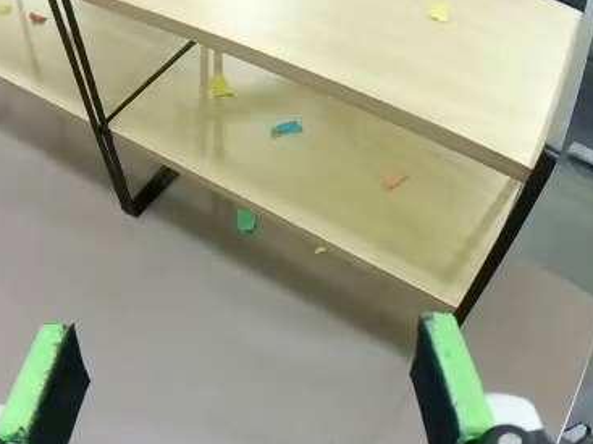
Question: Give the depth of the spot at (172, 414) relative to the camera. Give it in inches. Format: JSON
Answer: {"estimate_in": 22.7}

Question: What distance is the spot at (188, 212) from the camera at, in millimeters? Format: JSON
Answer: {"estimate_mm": 717}

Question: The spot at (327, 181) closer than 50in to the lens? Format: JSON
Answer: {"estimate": true}

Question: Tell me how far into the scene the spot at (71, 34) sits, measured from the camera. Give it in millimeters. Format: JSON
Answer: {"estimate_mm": 473}

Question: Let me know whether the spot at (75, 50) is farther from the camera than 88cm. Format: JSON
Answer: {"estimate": false}

